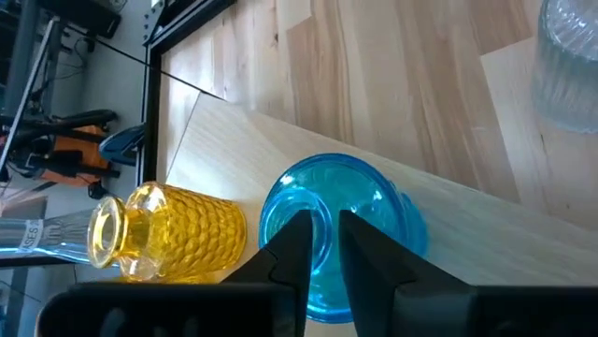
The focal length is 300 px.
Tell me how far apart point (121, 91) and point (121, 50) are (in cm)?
47.0

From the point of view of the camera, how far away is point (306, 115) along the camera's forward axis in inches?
11.73

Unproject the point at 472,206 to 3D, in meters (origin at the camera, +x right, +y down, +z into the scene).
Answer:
(0.094, 0.019, 0.165)

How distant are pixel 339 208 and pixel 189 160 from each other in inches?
9.65

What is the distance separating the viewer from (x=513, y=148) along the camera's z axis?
19.6 centimetres

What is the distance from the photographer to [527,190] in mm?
188

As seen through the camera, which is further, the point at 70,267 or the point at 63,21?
the point at 63,21

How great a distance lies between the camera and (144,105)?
451mm

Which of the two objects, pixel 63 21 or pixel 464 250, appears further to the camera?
pixel 63 21

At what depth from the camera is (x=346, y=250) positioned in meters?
0.093

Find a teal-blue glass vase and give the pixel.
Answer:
[353, 192]

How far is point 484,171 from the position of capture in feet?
0.667

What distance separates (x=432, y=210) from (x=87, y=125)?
8.531 ft

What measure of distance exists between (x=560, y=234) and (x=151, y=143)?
1.500ft

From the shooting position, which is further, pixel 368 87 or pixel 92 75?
pixel 92 75

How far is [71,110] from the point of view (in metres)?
2.913

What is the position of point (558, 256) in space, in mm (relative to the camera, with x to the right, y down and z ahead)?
(121, 40, 141)

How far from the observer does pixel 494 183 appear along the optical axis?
0.199 metres
